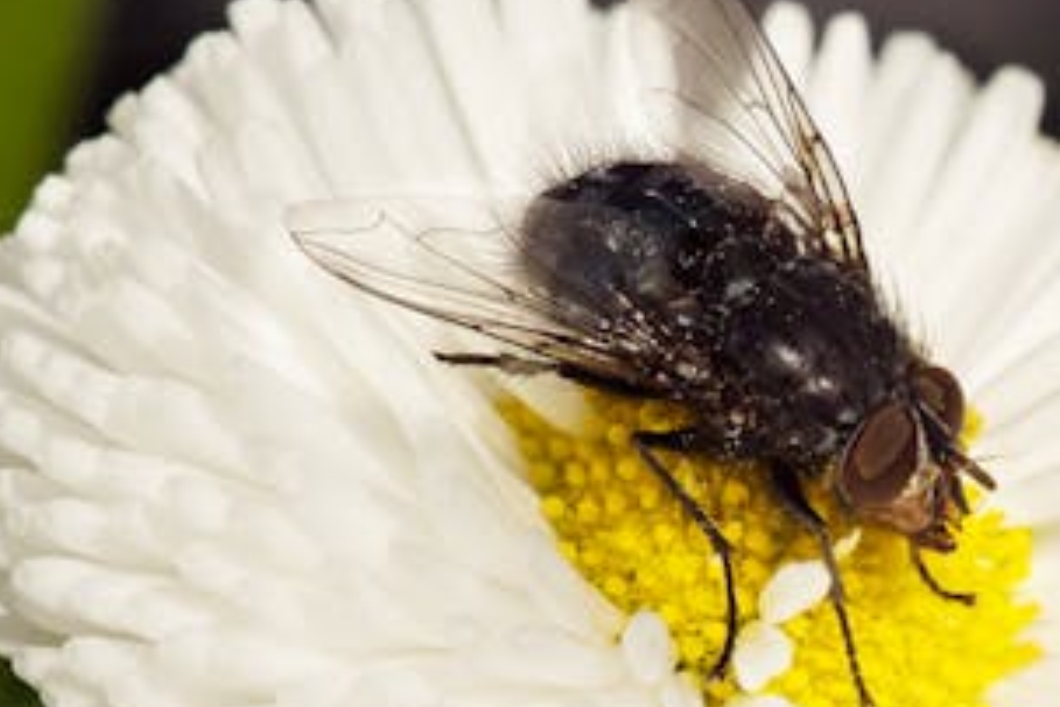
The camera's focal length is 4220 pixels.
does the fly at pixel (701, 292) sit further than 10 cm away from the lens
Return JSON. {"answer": false}
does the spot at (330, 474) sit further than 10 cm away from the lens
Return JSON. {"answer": false}
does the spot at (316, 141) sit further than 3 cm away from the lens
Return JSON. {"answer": true}
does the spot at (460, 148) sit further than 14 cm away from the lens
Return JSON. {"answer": false}
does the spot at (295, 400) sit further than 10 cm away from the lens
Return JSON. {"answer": false}
